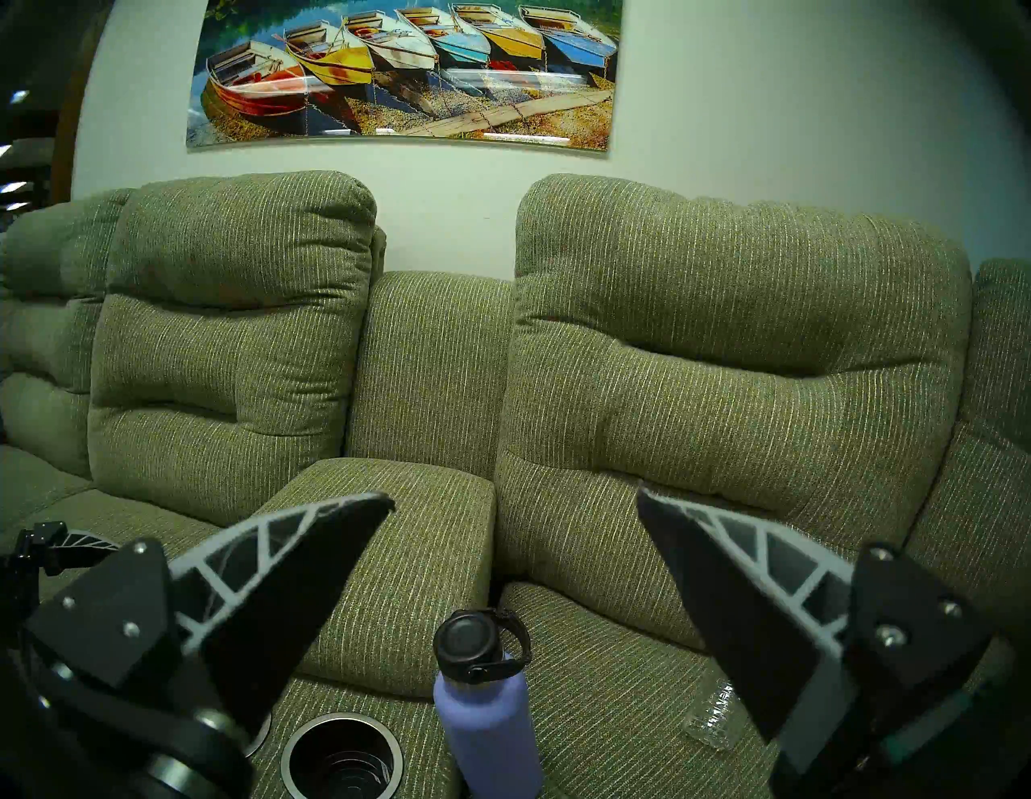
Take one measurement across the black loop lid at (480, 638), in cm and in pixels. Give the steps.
Actual size: about 4.8 cm
Opposite edges: (477, 610), (486, 681)
Apparent size = sqrt((486 - 477)^2 + (681 - 610)^2) = 72 px
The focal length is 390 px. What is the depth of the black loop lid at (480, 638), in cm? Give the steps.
Depth = focal length * actual size / apparent size = 390 * 4.8 / 72 = 26.0 cm
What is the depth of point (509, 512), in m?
0.626
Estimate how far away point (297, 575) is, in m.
0.074
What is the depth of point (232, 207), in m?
0.604
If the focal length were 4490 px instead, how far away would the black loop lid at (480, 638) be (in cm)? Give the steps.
Depth = focal length * actual size / apparent size = 4490 * 4.8 / 72 = 299.3 cm
